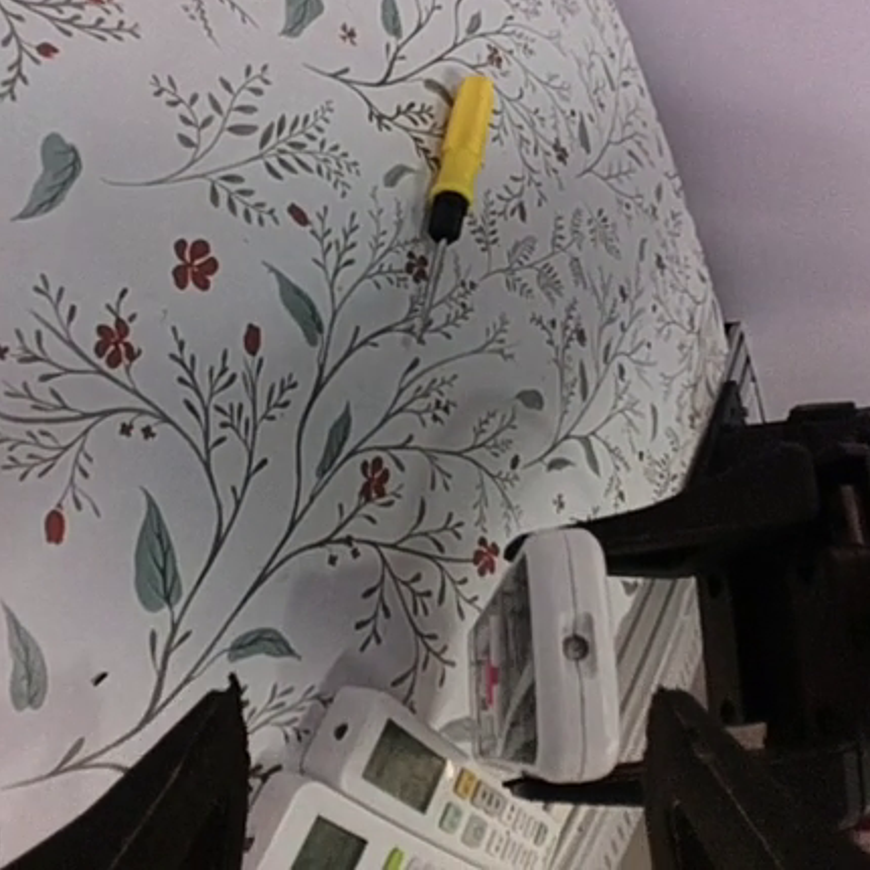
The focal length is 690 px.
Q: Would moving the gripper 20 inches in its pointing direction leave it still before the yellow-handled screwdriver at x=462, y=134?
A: No.
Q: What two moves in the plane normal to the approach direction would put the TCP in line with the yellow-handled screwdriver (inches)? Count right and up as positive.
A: (0.3, 2.3)
